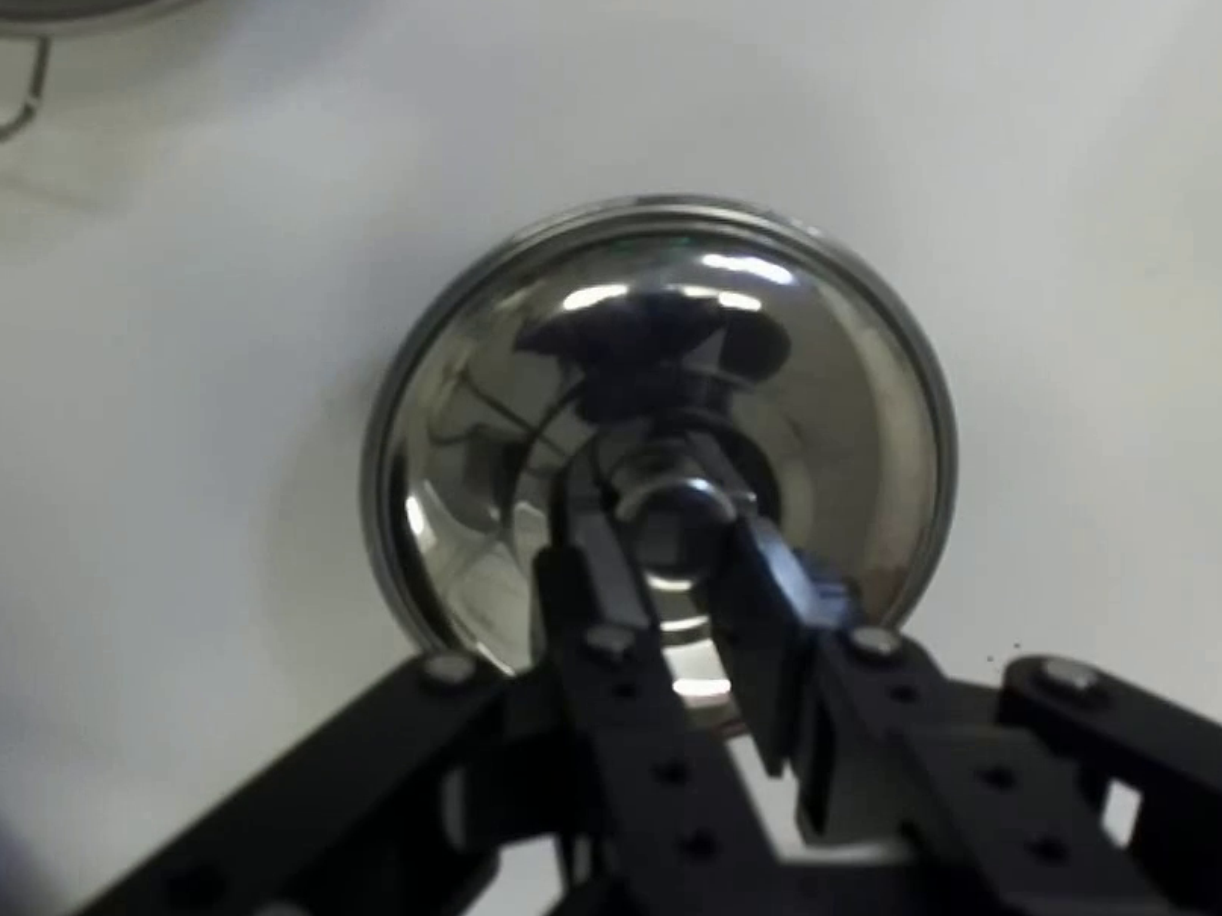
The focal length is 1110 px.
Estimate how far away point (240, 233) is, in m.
0.189
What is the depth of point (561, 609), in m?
0.142
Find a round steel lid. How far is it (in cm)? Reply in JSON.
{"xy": [665, 311], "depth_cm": 17.8}
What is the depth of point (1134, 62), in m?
0.192
